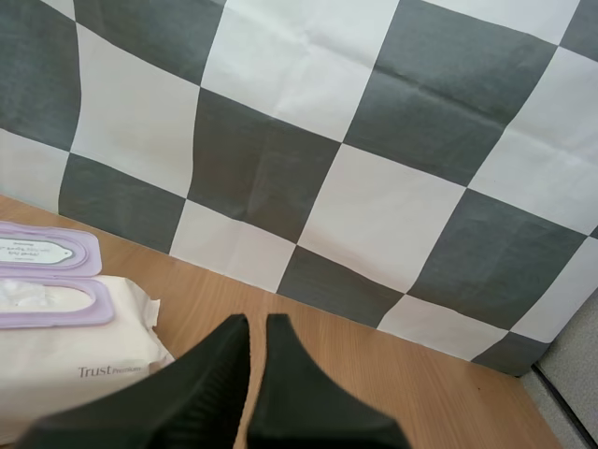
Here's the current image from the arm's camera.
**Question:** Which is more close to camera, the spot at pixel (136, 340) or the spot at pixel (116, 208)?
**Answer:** the spot at pixel (136, 340)

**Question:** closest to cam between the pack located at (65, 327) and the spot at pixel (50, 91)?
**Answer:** the pack located at (65, 327)

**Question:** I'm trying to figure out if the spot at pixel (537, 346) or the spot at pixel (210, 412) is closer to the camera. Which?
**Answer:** the spot at pixel (210, 412)

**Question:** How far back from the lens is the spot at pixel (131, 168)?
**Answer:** 45.7 centimeters

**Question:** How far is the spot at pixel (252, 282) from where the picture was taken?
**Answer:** 50.9 centimeters

